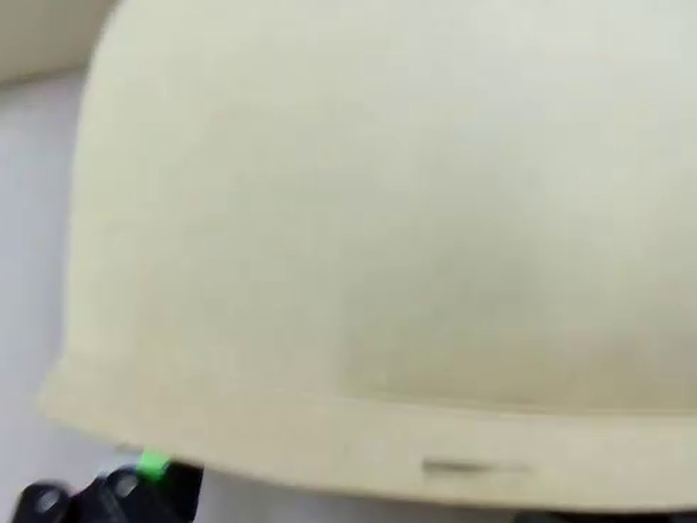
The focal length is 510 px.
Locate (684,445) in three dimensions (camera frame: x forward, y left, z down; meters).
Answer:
(0.088, -0.072, 0.039)

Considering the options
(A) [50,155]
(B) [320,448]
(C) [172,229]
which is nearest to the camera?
(B) [320,448]

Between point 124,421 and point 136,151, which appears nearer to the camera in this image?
point 124,421

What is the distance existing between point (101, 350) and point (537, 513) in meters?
0.12

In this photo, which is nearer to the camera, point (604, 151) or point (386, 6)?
point (604, 151)

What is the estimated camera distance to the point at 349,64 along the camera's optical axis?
0.14 meters

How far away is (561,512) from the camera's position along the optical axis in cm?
8.6

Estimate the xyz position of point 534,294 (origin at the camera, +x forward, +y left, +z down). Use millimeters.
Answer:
(108, -41, 7)

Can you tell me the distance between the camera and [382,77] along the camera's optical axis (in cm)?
13.5

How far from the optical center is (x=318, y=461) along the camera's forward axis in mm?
106

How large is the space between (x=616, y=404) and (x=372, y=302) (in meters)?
0.06

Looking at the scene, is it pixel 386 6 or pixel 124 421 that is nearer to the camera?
pixel 124 421

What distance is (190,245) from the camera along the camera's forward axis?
0.13m

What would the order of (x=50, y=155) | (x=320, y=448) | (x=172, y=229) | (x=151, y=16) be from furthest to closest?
(x=50, y=155) → (x=151, y=16) → (x=172, y=229) → (x=320, y=448)

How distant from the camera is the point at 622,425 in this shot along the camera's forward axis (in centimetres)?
9.8

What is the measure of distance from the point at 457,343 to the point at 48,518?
9.1 cm

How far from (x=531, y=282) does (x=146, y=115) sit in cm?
11.9

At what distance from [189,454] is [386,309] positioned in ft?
0.19

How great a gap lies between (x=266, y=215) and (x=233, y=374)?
0.131 feet

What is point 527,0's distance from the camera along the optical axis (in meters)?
0.14

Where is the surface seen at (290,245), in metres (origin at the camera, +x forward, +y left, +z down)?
(0.123, 0.014, -0.004)

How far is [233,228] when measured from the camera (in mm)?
128

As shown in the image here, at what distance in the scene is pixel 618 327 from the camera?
10.2 cm
